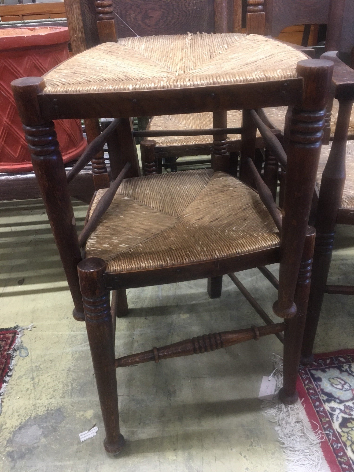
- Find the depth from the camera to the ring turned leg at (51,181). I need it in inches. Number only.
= 33.6
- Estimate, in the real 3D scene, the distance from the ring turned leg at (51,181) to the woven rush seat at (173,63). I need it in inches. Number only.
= 12.2
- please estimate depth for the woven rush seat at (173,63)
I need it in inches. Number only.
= 37.5
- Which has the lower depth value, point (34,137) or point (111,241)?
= point (34,137)
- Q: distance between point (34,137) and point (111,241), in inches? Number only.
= 10.6
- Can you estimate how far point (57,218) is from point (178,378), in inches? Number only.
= 23.2
